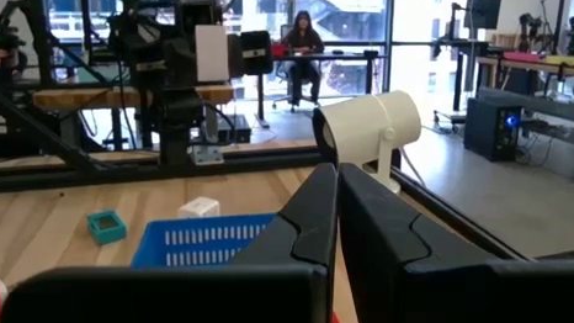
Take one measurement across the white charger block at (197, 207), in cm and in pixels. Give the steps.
Physical size ≈ 5.1 cm
Edges: (180, 207), (218, 207)
Size in pixels = 218 − 180 = 38 px
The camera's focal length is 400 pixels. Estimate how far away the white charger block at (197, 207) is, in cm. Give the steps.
Depth = focal length × physical size / size in pixels = 400 × 5.1 / 38 = 53.7 cm
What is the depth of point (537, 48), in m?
3.425
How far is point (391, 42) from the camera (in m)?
4.589
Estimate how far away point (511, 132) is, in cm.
320.3
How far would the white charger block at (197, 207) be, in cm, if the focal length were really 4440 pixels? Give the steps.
Depth = focal length × physical size / size in pixels = 4440 × 5.1 / 38 = 595.9 cm
